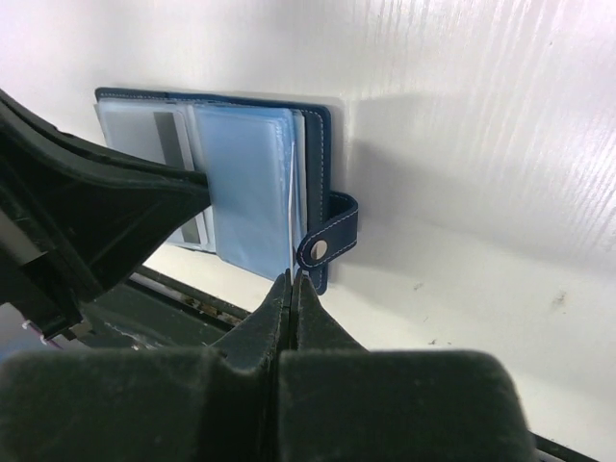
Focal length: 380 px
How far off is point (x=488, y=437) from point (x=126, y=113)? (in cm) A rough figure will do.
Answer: I'd say 23 cm.
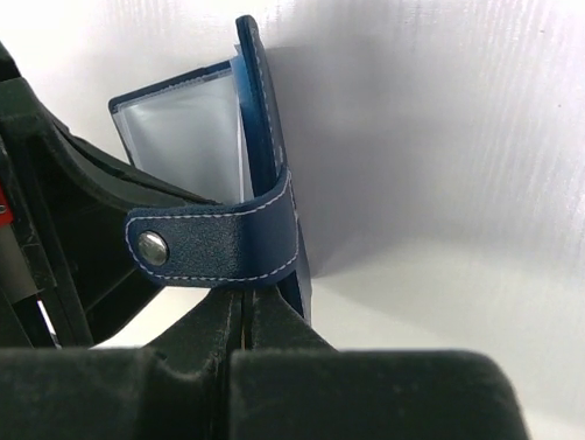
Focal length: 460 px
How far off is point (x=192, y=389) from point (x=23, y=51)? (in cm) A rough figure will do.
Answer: I'd say 27 cm.
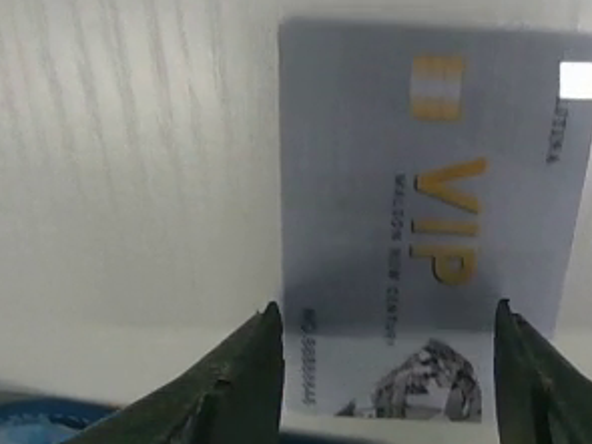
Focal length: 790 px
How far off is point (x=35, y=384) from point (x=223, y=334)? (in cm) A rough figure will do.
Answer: I'd say 4 cm.
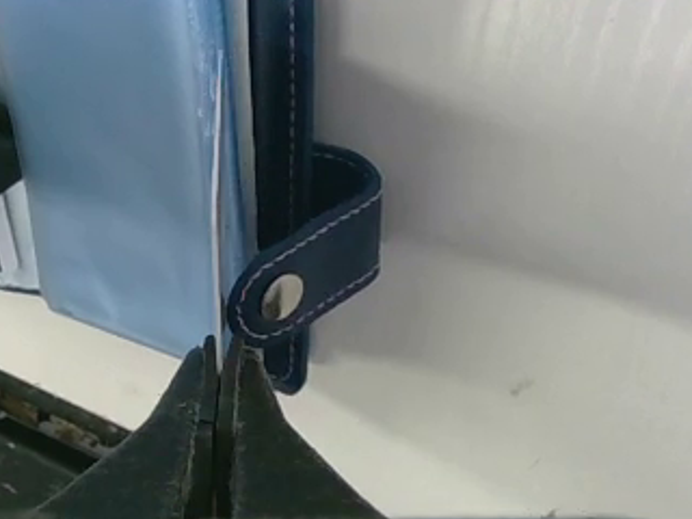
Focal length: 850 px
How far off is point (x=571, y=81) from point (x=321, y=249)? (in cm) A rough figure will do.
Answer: I'd say 5 cm.
